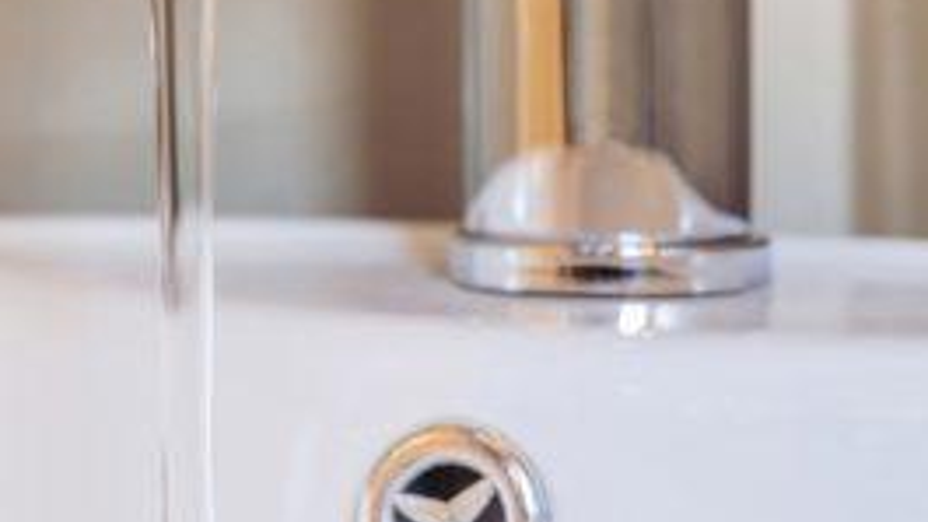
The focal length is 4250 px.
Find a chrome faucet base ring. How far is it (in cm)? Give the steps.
Pixel: (607, 264)
Opposite edges: (446, 264), (768, 268)
Span in the image = √((768 - 446)² + (268 - 264)²) = 322 px
Actual span ≈ 4.8 cm
Distance from the camera = focal length × actual span / span in the image = 4250 × 4.8 / 322 = 63.4 cm
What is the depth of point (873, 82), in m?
0.758
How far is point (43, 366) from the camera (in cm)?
62.8
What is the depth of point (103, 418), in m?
0.621
